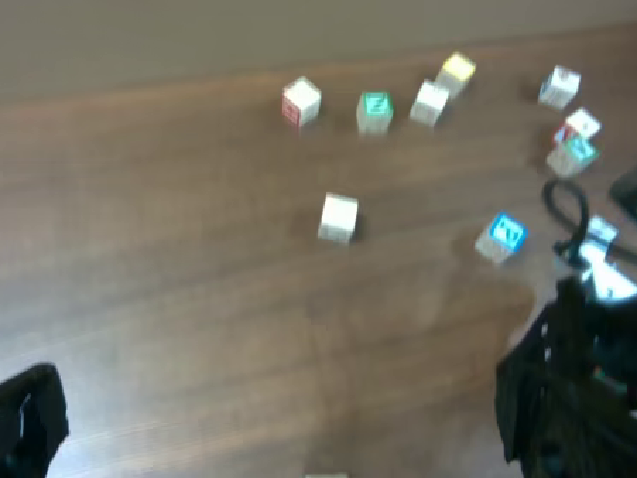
To tow the white cube near (431, 101) over to the wooden letter cube near (302, 96), which way should the robot drag it, left or right?
left

Picture this frame reflected across its vertical center line. On which side of the wooden letter cube near (302, 96), left or right, does the white cube near (431, 101) land?
left

